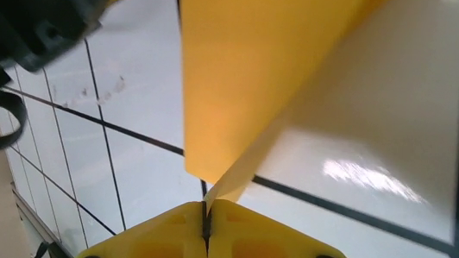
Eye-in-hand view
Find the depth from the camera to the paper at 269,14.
~11 centimetres
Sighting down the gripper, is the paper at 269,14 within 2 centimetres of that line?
No
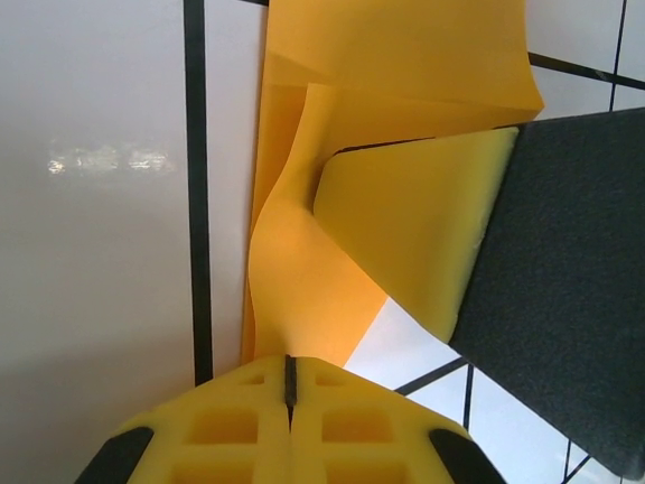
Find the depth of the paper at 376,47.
~10 centimetres
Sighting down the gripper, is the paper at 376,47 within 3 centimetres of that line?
No
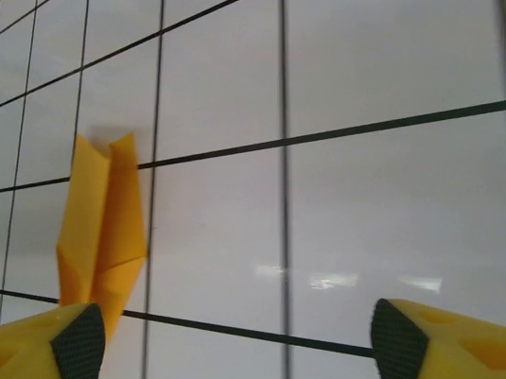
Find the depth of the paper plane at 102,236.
~27 centimetres
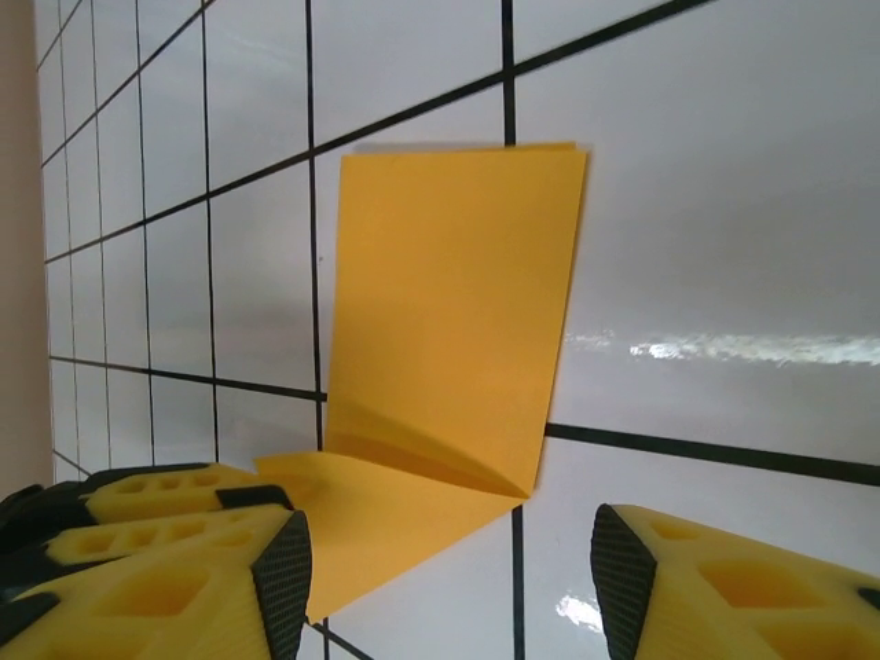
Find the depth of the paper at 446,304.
~17 centimetres
